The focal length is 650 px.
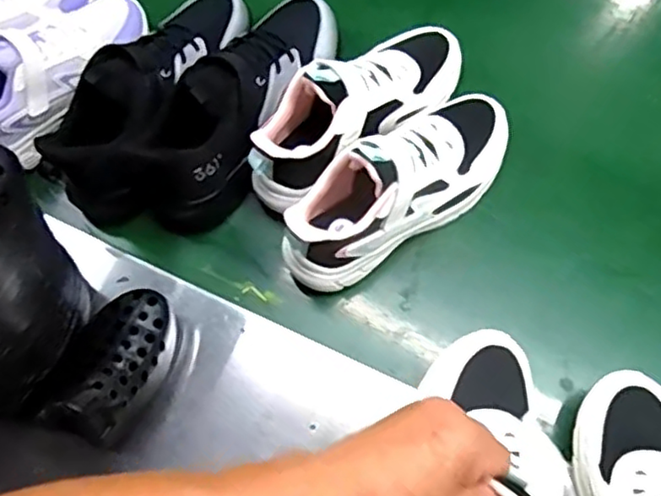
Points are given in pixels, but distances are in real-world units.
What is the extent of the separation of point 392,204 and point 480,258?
0.439 ft

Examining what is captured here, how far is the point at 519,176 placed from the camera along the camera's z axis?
2.203 ft

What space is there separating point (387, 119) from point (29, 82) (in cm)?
35.7

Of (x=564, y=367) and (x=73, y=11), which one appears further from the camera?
(x=73, y=11)

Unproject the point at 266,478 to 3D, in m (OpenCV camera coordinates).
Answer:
(-0.033, 0.122, 0.353)

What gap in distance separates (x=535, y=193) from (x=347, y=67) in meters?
0.234

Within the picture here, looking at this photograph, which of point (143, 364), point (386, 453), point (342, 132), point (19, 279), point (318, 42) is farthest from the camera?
point (318, 42)

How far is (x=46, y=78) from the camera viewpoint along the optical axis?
2.212ft

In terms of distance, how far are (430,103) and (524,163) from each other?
11.8 centimetres

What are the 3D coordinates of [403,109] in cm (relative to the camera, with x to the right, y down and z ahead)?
(7.4, -14.0, 65.2)

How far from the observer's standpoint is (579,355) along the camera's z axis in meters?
0.619

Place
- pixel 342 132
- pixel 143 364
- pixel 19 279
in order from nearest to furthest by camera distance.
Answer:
1. pixel 19 279
2. pixel 143 364
3. pixel 342 132

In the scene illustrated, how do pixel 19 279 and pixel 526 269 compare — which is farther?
pixel 526 269

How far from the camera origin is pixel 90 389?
1.707ft

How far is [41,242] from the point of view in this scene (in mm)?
517

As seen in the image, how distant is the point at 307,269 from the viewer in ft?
2.016

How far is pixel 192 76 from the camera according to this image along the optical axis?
0.605 meters

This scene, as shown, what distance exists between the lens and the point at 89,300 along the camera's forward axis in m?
0.621

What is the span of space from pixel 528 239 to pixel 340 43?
293 millimetres

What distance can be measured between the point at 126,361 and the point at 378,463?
0.871 feet

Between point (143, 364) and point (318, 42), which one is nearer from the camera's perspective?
point (143, 364)

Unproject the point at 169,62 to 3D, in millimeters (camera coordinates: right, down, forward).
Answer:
(-159, -183, 653)

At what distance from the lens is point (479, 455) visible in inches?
14.89
